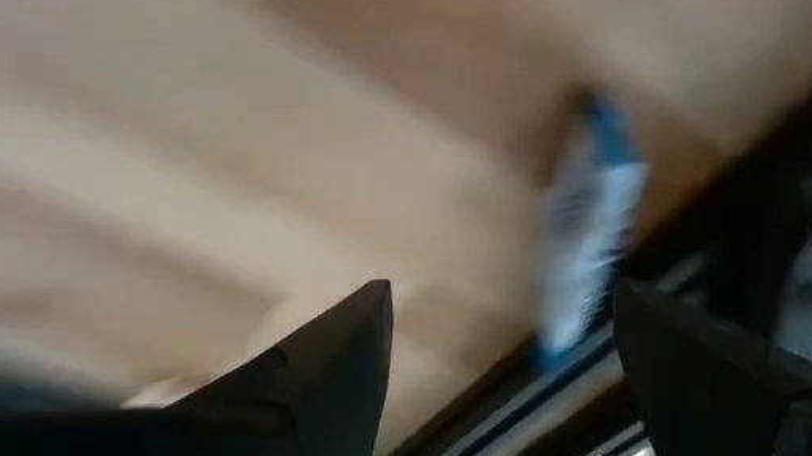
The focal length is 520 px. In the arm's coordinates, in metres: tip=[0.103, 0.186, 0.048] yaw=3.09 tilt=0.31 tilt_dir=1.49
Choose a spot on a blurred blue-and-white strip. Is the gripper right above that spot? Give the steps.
Blurred blue-and-white strip: at (589, 228)
Spot straight below the gripper: (499, 155)
Gap right in the image ≈ 0.023 m
Gap up in the image ≈ -0.009 m
Image right, in the arm's axes = (cos(yaw), sin(yaw)) = (cos(3.09), sin(3.09)) = (-0.999, 0.052)
Image up, in the arm's axes = (-sin(yaw), cos(yaw)) = (-0.052, -0.999)
Move = gap right × image right + gap up × image up = 0.023 × (-0.999, 0.052) + (-0.009) × (-0.052, -0.999) = (-0.023, 0.010) m
New position = tip + move = (0.103, 0.186) + (-0.023, 0.010) = (0.080, 0.196) m
Distance to move = √((-0.023)² + 0.010²) = 0.025 m
Lined up (within 0.02 m)? 0.025 ≥ 0.02, so no
